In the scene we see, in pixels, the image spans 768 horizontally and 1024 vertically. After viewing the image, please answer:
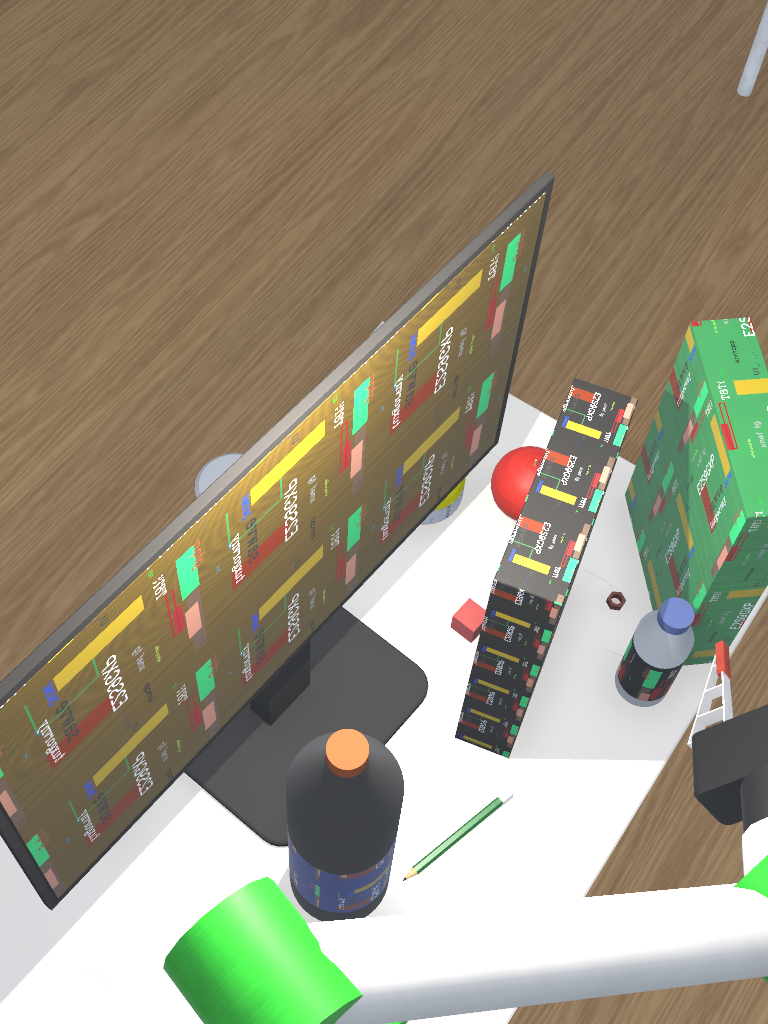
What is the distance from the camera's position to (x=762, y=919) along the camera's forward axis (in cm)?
92.0

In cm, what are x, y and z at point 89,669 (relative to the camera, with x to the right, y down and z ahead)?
(-18.0, 9.7, 85.2)

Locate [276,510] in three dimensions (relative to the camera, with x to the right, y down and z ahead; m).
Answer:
(-0.073, -0.001, 0.946)

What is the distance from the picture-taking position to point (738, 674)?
2.094 metres

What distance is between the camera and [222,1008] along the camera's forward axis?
78.5 centimetres

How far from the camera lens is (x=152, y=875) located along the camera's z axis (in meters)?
1.222

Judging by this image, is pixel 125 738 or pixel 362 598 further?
pixel 362 598

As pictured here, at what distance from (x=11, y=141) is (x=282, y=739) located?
1678 millimetres

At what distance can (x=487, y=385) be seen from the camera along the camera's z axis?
1.165 m

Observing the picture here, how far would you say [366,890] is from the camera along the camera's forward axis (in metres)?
1.132

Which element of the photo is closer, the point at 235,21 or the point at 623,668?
the point at 623,668

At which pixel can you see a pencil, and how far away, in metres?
(459,834), 1.245 metres

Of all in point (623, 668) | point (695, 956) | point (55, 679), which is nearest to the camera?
point (55, 679)

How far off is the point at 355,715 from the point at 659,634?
0.953ft

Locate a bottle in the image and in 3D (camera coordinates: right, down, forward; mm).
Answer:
[342, 824], at (-30, 224, 996)

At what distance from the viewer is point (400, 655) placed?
4.358 ft

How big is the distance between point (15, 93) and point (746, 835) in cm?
214.7

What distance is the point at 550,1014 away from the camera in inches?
72.21

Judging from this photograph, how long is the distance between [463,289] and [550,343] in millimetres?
1433
